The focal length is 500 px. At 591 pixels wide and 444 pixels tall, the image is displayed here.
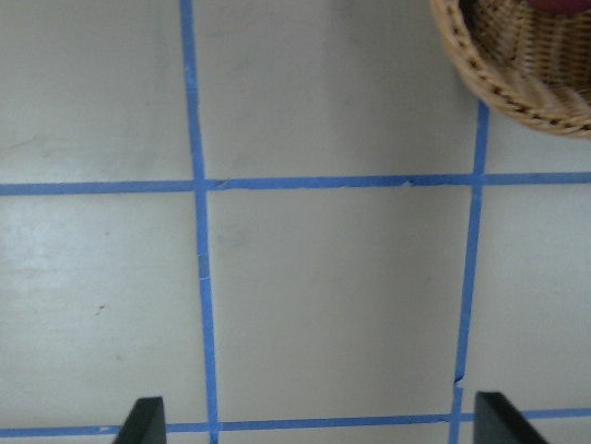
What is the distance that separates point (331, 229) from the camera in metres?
0.439

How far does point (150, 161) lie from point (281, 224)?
0.399 ft

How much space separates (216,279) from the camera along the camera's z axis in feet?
1.462

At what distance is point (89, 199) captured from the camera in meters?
0.419

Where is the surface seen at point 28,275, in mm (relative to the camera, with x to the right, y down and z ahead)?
(-232, 46, 433)

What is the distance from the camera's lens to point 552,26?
1.294ft

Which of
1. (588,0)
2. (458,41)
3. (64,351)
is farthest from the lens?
(64,351)

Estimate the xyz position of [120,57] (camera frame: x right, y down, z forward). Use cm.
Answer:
(-13.6, -12.8, 38.9)

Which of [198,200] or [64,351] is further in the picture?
[64,351]

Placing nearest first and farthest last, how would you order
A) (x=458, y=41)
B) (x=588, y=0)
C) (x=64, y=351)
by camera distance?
(x=458, y=41), (x=588, y=0), (x=64, y=351)

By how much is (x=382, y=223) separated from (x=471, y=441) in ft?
0.822

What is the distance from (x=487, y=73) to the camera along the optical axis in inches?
13.29

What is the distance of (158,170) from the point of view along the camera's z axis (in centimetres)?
41.5

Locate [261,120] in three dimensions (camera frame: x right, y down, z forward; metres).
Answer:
(-0.028, -0.082, 0.410)

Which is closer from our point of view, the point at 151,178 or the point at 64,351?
the point at 151,178

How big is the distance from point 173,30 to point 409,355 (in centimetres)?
35.3

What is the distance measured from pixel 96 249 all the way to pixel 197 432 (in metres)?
0.204

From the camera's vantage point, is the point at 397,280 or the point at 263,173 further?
the point at 397,280

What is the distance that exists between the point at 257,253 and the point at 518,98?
0.773ft

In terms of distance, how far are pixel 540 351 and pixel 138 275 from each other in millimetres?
382

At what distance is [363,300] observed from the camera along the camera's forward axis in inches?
18.13

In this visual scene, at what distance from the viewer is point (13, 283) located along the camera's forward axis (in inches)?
17.12

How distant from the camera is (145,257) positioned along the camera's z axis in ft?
1.430
